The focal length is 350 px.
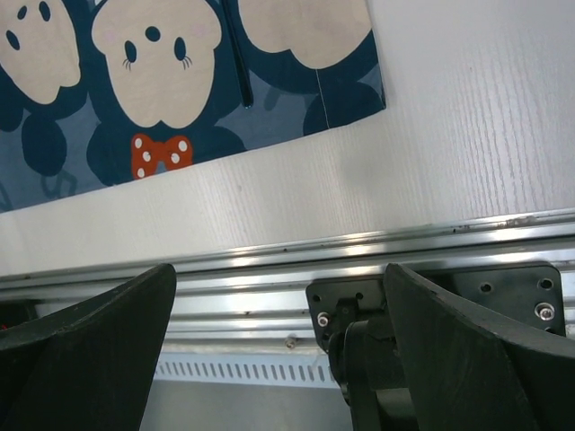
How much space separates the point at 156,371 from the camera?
435mm

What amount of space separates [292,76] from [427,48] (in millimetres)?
103

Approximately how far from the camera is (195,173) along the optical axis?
343mm

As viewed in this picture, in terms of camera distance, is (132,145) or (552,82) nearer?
(552,82)

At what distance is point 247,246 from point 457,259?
0.617 ft

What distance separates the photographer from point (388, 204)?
29.0cm

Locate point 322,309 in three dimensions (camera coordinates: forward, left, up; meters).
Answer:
(0.332, -0.034, -0.086)

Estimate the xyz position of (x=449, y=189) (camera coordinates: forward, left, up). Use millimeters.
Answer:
(271, -126, 22)

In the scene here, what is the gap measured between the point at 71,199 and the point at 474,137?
0.422m

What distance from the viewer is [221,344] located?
389 millimetres

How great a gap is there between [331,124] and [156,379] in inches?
14.83

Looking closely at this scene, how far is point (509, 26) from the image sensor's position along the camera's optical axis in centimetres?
23.1

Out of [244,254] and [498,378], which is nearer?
[498,378]

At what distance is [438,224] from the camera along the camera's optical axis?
0.282m

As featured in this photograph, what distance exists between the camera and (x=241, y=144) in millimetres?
316

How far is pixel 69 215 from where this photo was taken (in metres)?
0.418

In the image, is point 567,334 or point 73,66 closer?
point 567,334

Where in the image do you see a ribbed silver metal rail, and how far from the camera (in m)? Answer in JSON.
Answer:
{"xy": [269, 260], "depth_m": 0.345}
